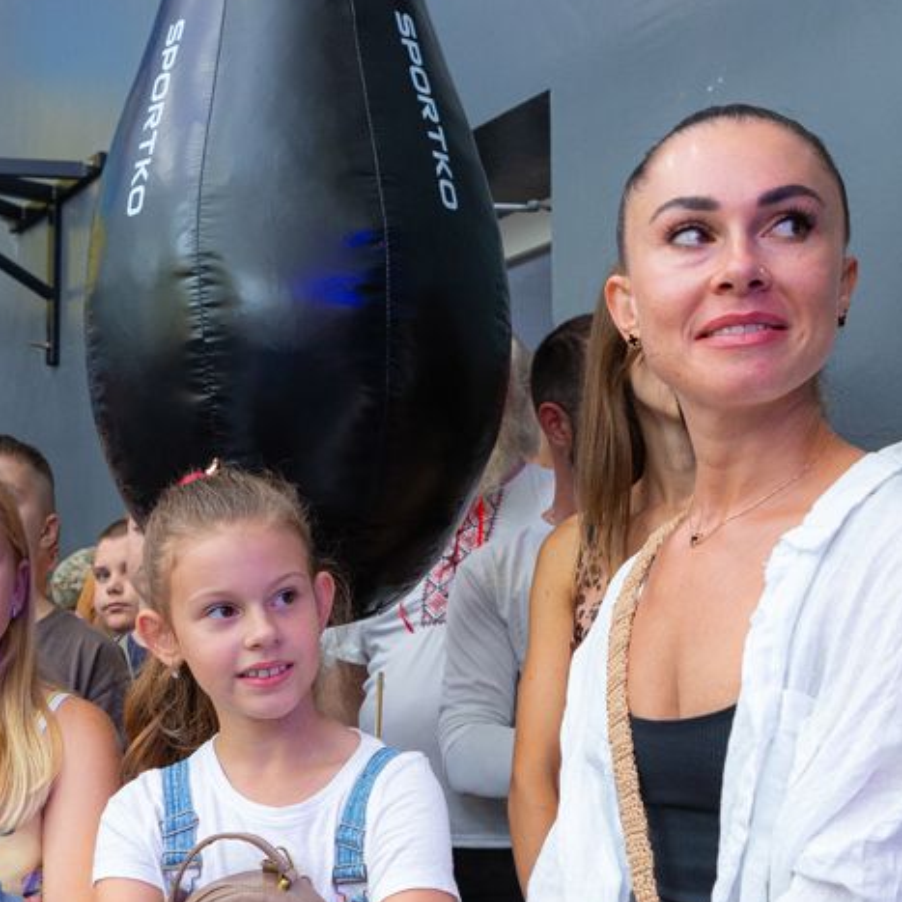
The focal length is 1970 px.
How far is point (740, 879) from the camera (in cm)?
153.2
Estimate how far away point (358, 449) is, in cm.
196.8
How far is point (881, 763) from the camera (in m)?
1.457
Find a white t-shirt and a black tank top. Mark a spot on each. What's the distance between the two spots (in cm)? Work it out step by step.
White t-shirt: pixel (294, 831), depth: about 191.6 cm
Black tank top: pixel (678, 848), depth: about 162.7 cm
Gap in the image plane: about 31.1 cm
Depth gap = 191.6 - 162.7 = 28.9 cm
Straight-line distance = sqrt(gap in the image plane^2 + depth gap^2) = sqrt(31.1^2 + 28.9^2) = 42.5 cm
